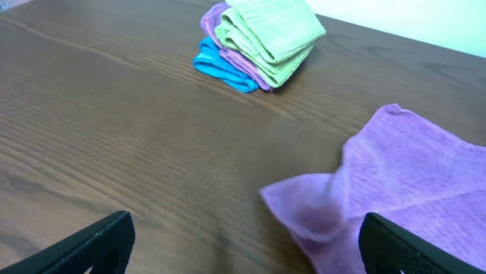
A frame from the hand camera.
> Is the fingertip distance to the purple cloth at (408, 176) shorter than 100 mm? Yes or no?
no
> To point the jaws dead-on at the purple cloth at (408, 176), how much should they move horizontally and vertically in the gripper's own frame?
176 mm right / 80 mm down
